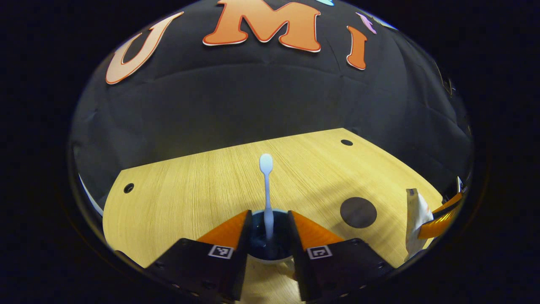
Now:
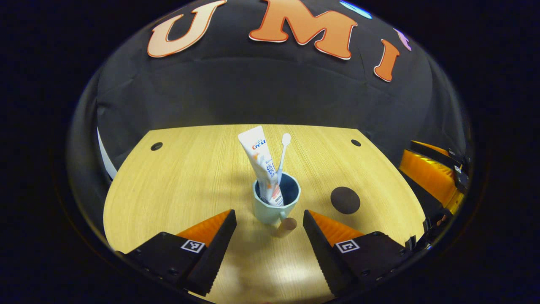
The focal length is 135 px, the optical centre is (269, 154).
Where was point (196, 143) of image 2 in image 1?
[167, 178]
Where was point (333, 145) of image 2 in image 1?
[324, 151]
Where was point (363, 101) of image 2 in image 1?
[343, 95]
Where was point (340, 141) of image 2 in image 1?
[329, 144]
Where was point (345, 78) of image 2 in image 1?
[320, 74]
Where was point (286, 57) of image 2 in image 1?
[250, 60]
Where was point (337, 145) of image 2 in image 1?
[328, 150]
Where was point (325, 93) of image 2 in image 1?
[301, 94]
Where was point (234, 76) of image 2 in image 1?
[193, 92]
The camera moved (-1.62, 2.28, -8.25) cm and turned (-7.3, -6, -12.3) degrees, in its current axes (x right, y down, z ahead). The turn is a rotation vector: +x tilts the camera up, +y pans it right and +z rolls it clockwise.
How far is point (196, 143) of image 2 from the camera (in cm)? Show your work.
Match in image 1: (167, 178)
Lens distortion: too large to triangulate
Estimated depth ≈ 42.7 cm
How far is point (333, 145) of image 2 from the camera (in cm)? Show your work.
Match in image 1: (324, 151)
Lens distortion: too large to triangulate
Estimated depth ≈ 50.6 cm
